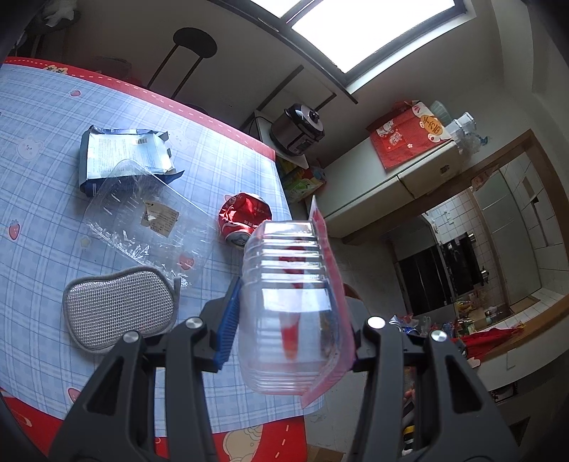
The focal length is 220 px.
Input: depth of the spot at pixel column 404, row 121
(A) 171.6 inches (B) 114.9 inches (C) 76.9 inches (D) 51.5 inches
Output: (D)
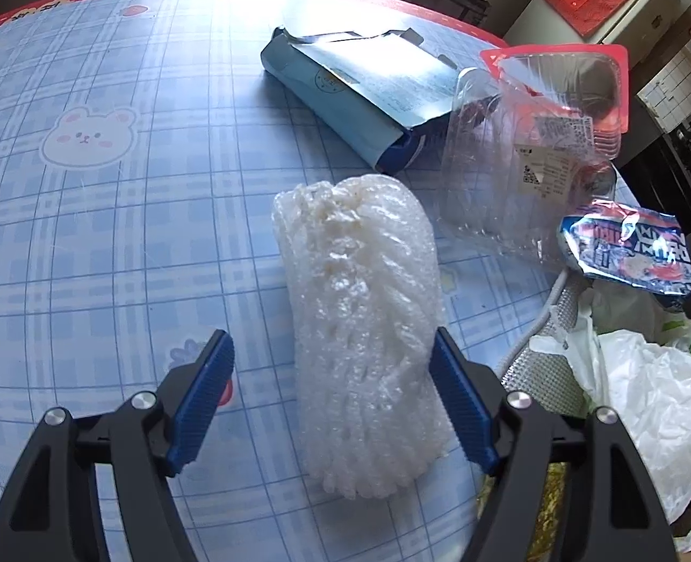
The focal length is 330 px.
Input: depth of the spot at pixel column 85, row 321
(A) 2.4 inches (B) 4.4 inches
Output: (B)
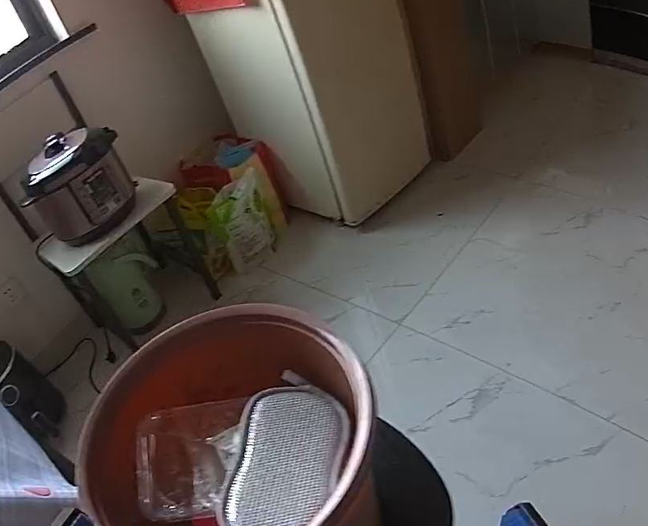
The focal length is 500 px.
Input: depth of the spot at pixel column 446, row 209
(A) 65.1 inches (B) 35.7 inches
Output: (A)
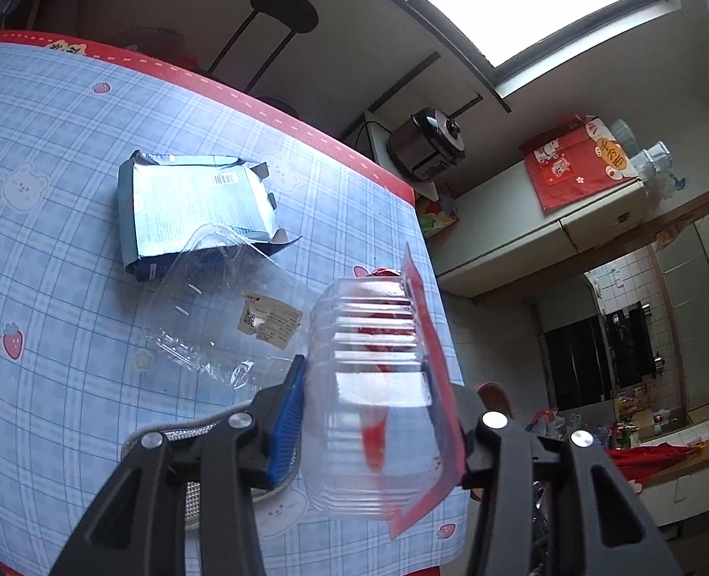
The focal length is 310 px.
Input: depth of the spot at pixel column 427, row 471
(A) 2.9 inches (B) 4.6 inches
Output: (A)
